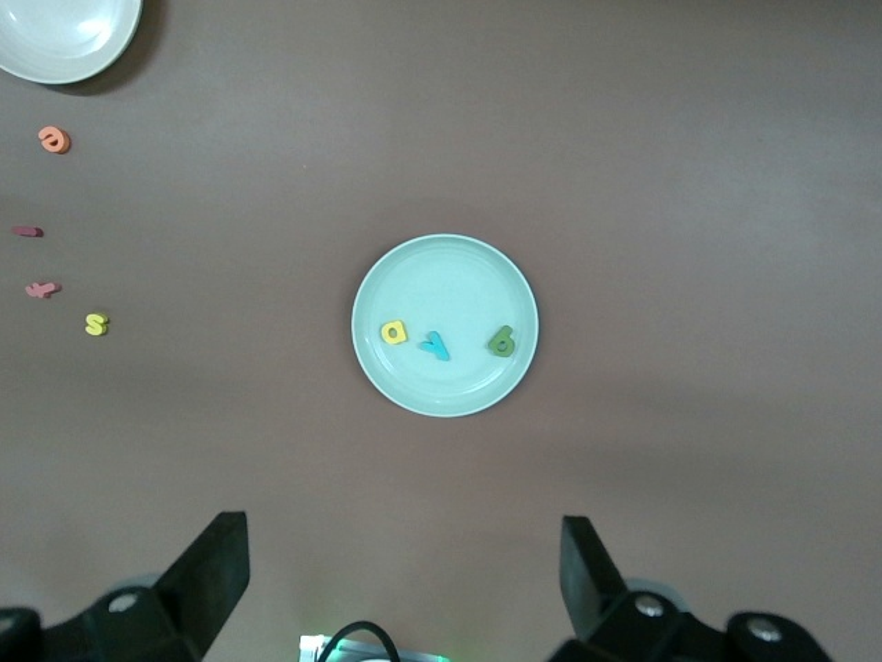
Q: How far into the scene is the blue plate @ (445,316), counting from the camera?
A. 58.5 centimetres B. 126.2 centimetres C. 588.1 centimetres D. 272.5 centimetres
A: A
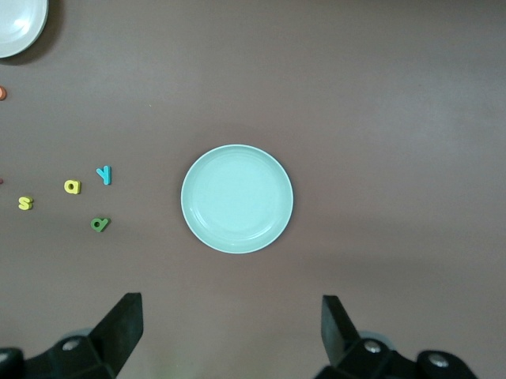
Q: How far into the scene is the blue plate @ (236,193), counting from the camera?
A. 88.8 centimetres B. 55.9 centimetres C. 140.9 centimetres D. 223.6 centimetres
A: B
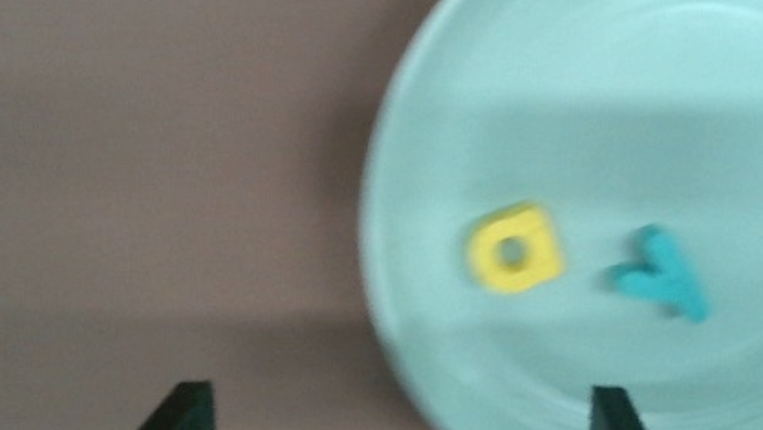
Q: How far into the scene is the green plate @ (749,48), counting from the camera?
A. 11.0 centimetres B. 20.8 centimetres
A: B
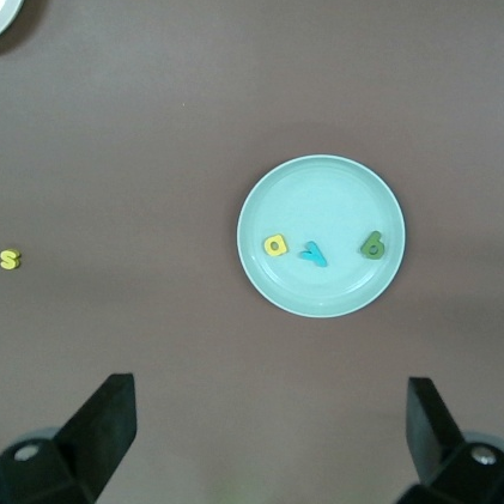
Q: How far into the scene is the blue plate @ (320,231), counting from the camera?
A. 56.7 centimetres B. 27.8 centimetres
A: A
